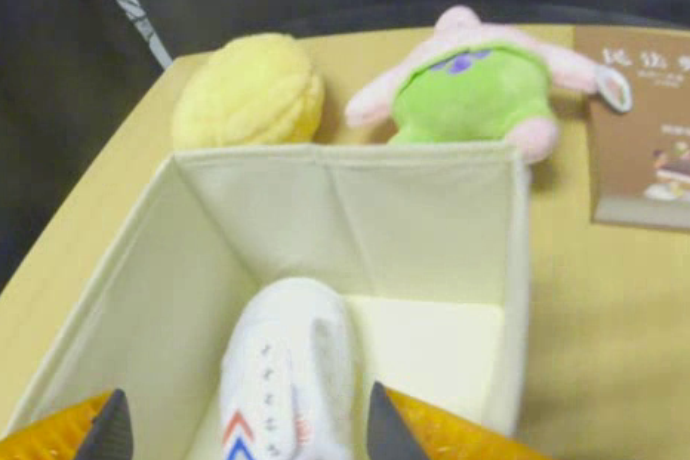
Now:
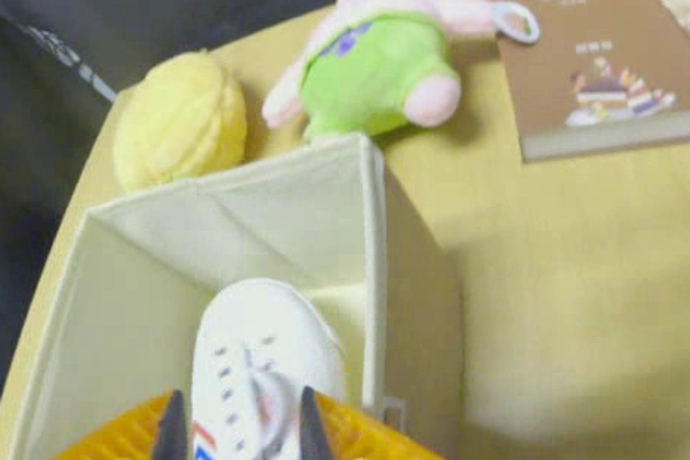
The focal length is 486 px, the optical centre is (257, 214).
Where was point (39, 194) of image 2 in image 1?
[67, 136]
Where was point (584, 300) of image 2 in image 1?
[616, 364]
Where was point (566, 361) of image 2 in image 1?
[588, 419]
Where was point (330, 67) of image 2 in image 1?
[437, 82]
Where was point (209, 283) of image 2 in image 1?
[259, 269]
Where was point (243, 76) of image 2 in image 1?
[324, 71]
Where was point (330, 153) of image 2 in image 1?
[476, 155]
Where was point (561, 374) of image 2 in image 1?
[581, 431]
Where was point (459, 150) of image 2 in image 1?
[530, 195]
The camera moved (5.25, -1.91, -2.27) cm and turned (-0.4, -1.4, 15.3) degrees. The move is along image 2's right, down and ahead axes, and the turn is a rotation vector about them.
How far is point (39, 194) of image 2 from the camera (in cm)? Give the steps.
Same point in image 1: (67, 136)
Lens distortion: too large to triangulate
Depth ≈ 78.3 cm
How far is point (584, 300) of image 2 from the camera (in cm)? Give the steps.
Same point in image 1: (616, 364)
Lens distortion: too large to triangulate
Depth ≈ 25.5 cm
